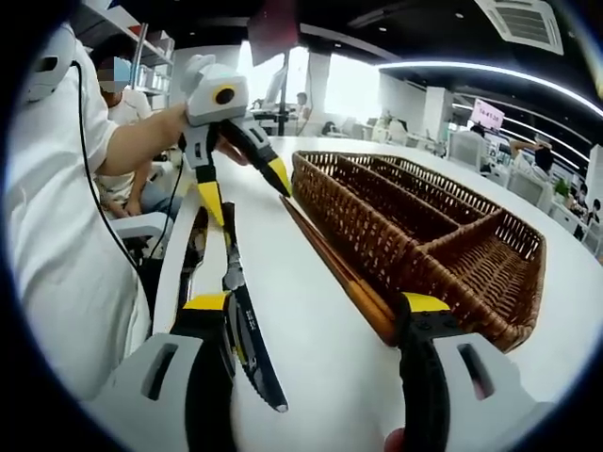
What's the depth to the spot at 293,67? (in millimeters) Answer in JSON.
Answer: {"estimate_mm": 3232}
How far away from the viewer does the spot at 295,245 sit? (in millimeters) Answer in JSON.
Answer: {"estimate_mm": 186}
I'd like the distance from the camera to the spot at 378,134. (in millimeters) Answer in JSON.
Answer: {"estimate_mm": 3501}
